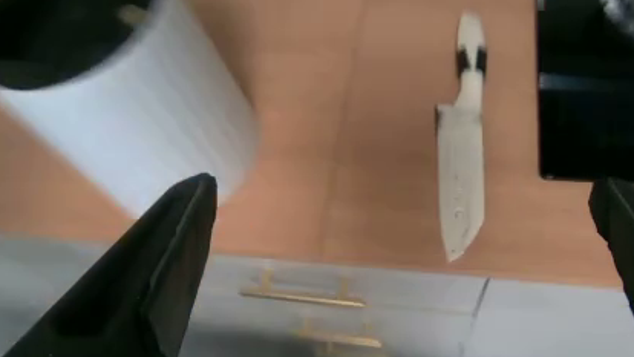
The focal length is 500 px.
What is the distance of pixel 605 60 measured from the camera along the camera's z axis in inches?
18.97

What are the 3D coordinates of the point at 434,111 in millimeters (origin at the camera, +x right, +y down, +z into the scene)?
(119, -68, 496)

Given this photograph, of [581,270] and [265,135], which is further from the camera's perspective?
[265,135]

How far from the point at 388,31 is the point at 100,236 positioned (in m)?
0.367

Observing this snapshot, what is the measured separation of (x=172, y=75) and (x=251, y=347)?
986mm

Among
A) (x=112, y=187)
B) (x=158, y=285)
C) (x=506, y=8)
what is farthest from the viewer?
(x=506, y=8)

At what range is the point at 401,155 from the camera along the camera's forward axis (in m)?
0.480

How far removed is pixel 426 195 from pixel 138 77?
0.259 meters

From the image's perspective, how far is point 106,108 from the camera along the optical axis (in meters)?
0.340

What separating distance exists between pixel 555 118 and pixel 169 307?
45.5cm

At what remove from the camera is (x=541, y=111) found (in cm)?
47.2

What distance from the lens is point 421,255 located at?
1.424ft

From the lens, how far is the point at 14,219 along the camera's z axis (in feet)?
1.767

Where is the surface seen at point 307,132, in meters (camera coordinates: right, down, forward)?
(-0.009, -0.046, 0.513)

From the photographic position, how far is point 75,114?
33.3 centimetres

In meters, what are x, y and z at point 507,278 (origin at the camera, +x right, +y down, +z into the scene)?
(0.165, 0.086, 0.413)

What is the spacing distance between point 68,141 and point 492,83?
380 millimetres

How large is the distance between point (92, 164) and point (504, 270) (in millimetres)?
339

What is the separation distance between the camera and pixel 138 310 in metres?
0.092

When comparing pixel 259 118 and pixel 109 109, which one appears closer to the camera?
pixel 109 109

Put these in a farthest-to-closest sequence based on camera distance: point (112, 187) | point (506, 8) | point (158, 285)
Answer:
1. point (506, 8)
2. point (112, 187)
3. point (158, 285)

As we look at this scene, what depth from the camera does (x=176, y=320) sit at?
0.348 feet

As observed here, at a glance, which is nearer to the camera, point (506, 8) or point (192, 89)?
point (192, 89)
